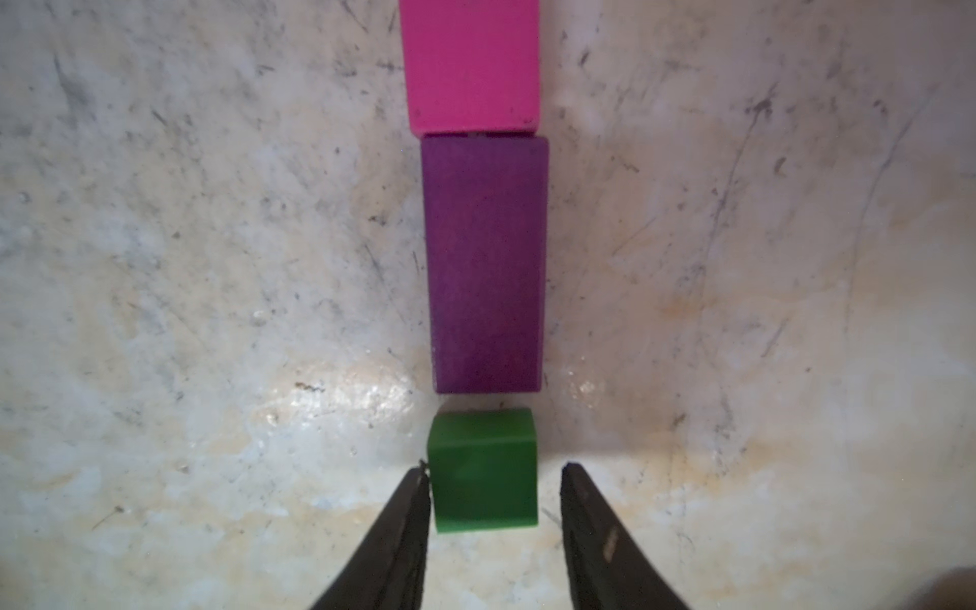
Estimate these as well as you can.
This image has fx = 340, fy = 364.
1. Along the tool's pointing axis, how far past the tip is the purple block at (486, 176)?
approx. 0.020 m
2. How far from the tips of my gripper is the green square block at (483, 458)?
approx. 0.011 m
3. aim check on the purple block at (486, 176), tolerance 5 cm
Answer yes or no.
no
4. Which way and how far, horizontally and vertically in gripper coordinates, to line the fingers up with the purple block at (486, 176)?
left by 0.001 m and up by 0.077 m
